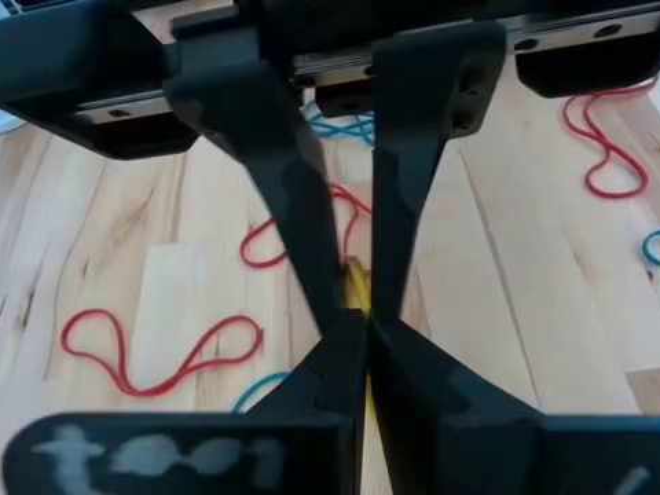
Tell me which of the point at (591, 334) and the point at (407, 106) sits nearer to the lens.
The point at (407, 106).
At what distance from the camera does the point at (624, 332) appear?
22.4cm.
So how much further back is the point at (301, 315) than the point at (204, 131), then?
13.8cm.
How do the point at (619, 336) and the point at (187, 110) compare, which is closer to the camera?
The point at (187, 110).
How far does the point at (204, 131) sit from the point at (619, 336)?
22.1cm.
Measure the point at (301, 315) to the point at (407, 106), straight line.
17.3cm.
